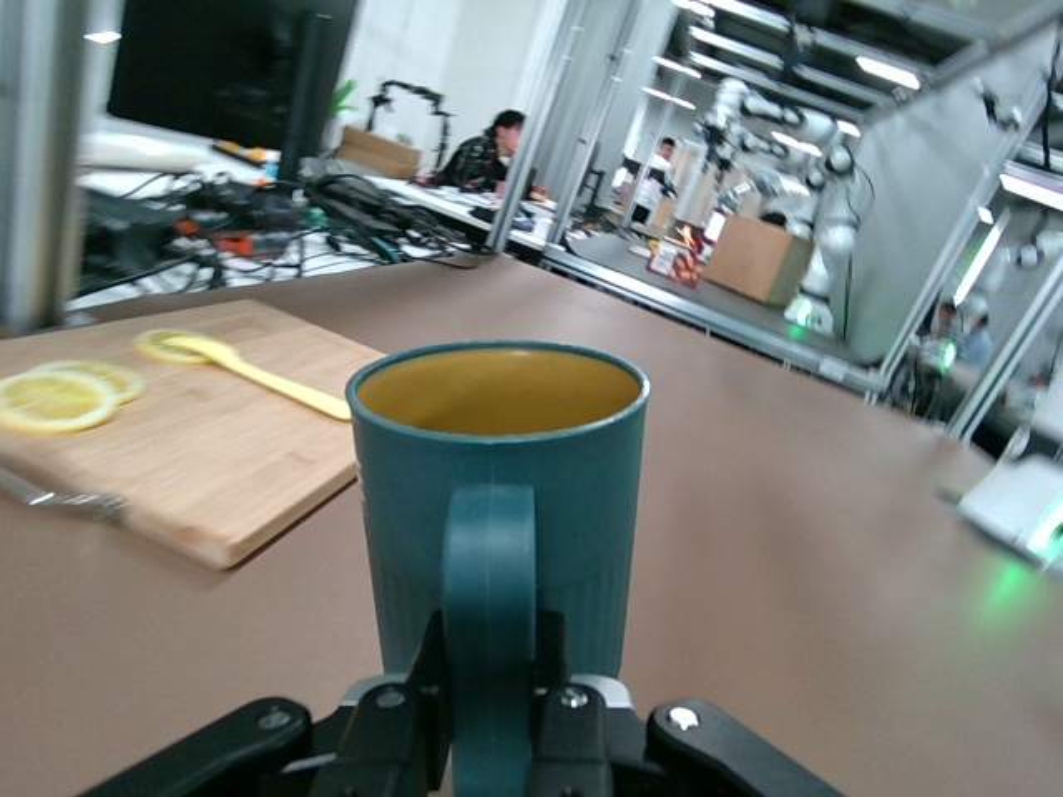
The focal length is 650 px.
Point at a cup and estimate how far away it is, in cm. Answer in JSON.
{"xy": [500, 447], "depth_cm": 12.9}
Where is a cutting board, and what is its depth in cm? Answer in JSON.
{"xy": [216, 457], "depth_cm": 37.5}
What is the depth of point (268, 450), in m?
0.399
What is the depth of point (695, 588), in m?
0.454
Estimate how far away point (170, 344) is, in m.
0.475
